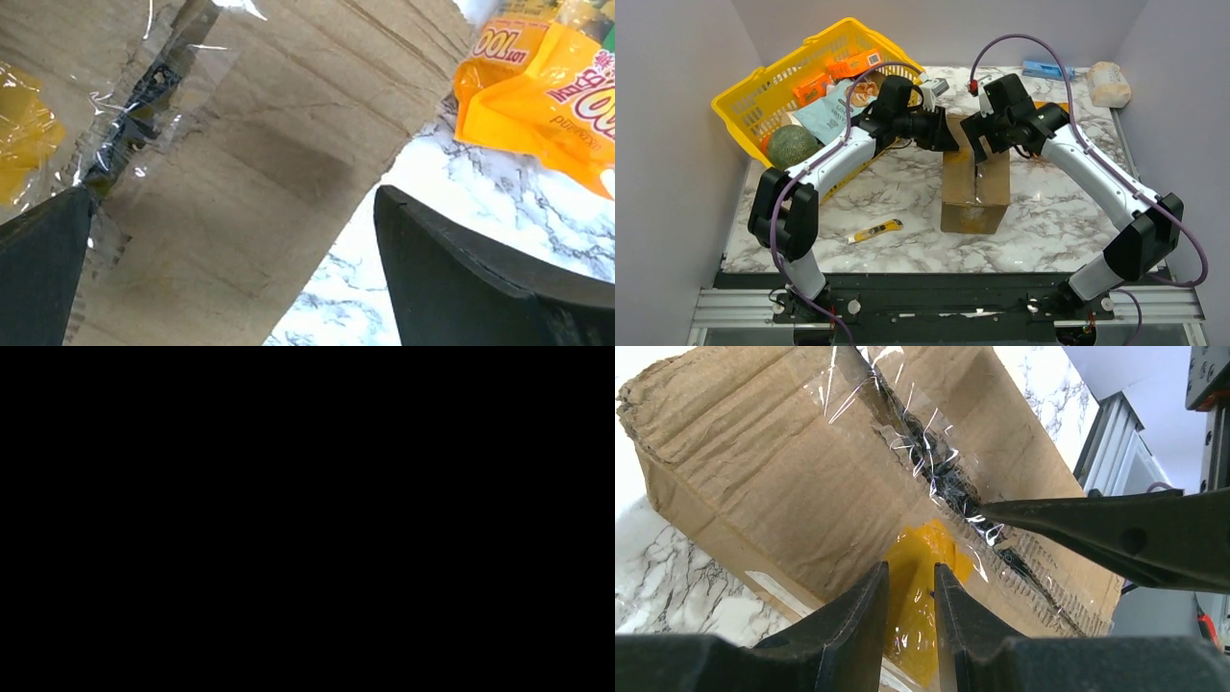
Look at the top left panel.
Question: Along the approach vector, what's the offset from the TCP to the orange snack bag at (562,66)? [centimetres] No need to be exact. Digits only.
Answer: 13

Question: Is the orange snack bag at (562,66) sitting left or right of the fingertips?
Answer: right

